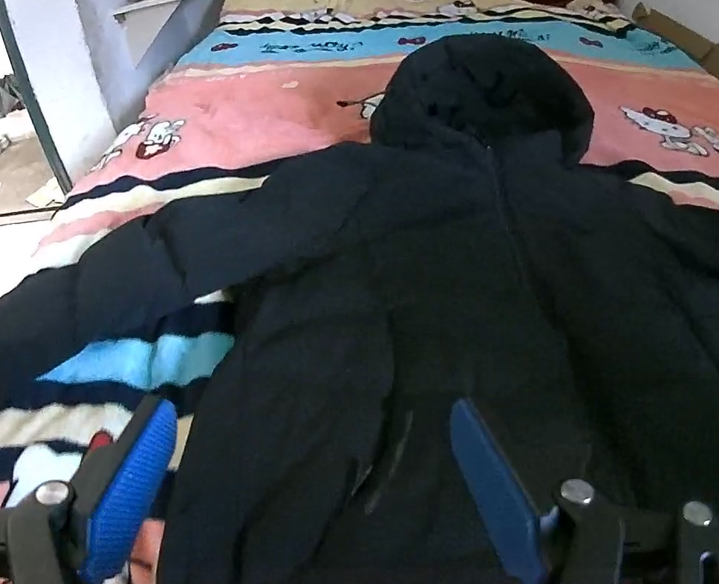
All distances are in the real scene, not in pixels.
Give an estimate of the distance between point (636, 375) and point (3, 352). ~51.5 cm.
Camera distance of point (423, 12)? ~119.9 cm.
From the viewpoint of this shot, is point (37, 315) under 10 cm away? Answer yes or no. No.
